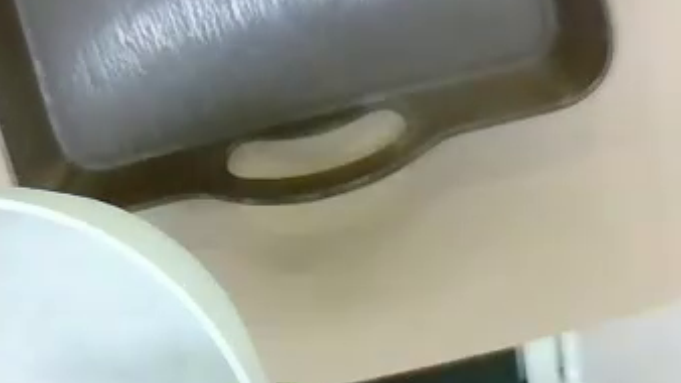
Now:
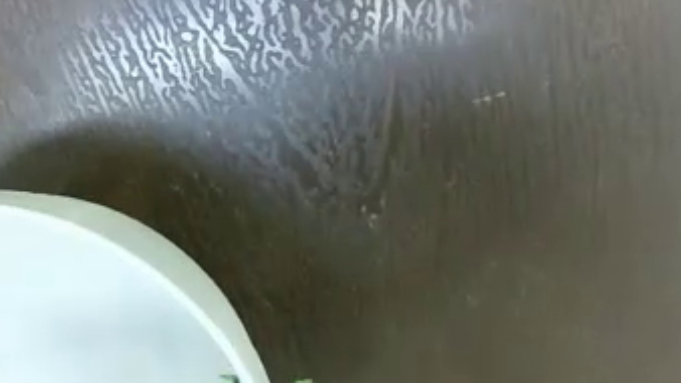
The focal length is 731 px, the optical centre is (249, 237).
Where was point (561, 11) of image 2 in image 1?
out of view
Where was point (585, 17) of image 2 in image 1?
out of view
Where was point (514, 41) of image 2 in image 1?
out of view
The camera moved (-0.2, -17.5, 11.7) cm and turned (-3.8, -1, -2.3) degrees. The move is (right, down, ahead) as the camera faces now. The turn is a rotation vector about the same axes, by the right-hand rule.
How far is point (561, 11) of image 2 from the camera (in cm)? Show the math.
In image 1: out of view, so can't triangulate
Depth ≈ 15.2 cm
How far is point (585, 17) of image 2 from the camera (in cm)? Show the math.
In image 1: out of view, so can't triangulate
Depth ≈ 15.1 cm
